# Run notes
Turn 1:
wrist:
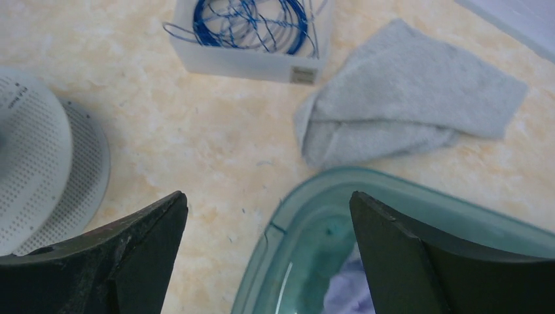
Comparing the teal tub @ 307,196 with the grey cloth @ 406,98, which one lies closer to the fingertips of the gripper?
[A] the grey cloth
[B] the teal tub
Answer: B
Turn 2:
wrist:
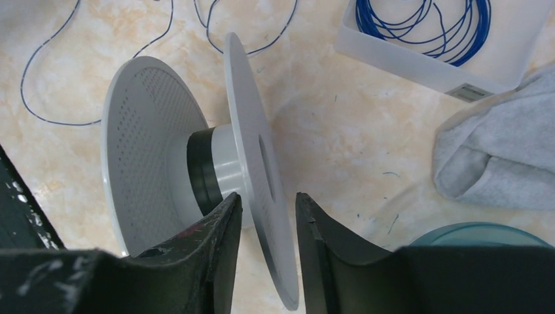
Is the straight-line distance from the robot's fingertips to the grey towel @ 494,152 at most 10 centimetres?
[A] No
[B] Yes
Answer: A
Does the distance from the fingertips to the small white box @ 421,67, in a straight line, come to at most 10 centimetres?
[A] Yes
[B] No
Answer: B
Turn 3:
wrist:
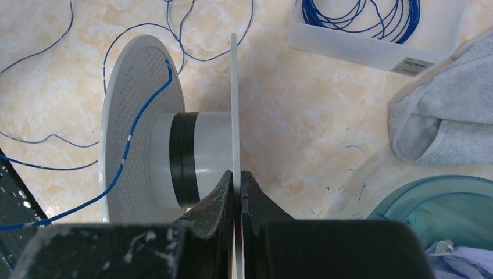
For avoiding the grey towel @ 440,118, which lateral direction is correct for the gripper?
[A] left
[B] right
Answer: A
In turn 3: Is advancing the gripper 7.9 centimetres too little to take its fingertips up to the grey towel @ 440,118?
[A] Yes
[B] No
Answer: A
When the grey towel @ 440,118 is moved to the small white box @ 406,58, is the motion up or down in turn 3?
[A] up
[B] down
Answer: A
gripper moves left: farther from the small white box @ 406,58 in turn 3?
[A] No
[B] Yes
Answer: B
